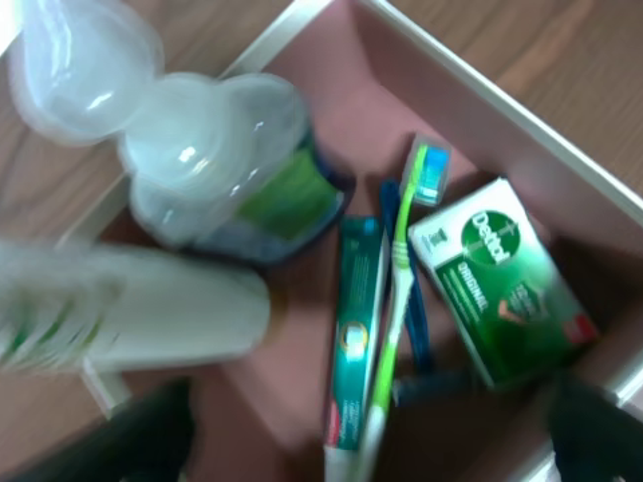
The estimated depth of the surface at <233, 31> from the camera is 12.2 inches.
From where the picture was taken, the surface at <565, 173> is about 6.0 inches away.
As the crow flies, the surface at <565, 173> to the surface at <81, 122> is 6.1 inches.
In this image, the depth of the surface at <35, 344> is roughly 3.9 inches.
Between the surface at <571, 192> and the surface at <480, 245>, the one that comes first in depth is the surface at <571, 192>.
